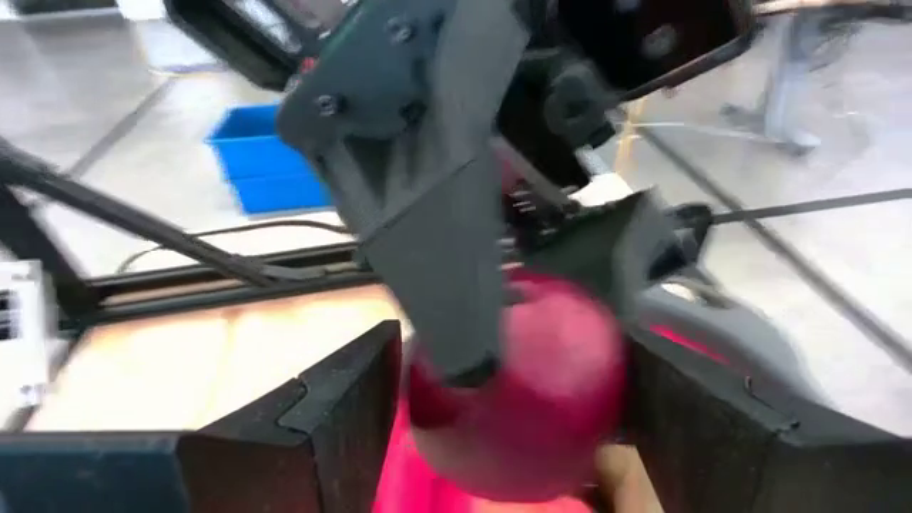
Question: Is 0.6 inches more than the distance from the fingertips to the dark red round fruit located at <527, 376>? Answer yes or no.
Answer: No.

